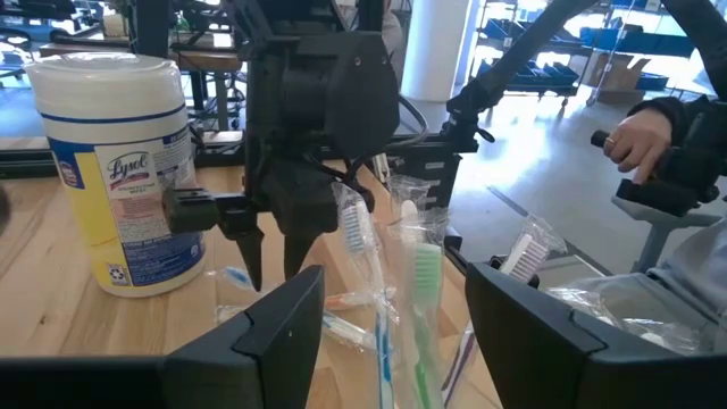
Let me know the length of the white wipes canister.

Around 8.7 in

distance from camera to the white wipes canister?

Around 11.5 in

